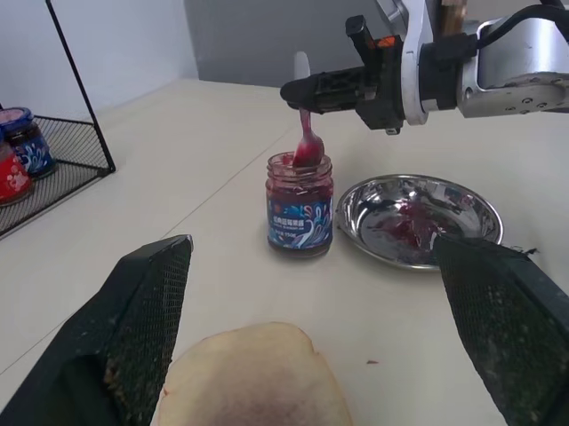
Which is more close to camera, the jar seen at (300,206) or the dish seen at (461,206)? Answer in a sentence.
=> Of the jar seen at (300,206) and the dish seen at (461,206), nearest the camera position is the jar.
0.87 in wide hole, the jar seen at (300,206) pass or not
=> No.
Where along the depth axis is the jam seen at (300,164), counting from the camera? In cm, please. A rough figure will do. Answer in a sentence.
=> Measured from the camera, the jam seen at (300,164) is 28 cm away.
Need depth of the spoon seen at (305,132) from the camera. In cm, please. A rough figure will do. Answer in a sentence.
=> In camera coordinates, the spoon seen at (305,132) has a depth of 29 cm.
